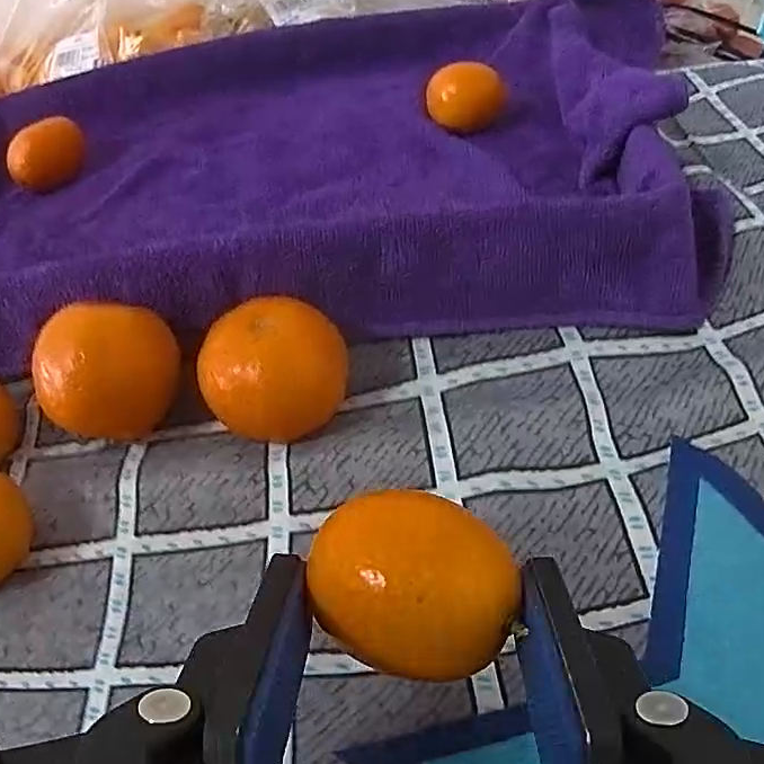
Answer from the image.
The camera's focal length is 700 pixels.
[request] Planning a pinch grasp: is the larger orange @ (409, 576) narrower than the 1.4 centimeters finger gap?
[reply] No
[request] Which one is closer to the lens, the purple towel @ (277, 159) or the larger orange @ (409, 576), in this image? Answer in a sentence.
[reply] When the purple towel @ (277, 159) and the larger orange @ (409, 576) are compared by distance to the camera, the closer is the larger orange.
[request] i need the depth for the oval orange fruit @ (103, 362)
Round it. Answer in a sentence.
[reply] The oval orange fruit @ (103, 362) lies at roughly 17 centimeters from the camera.
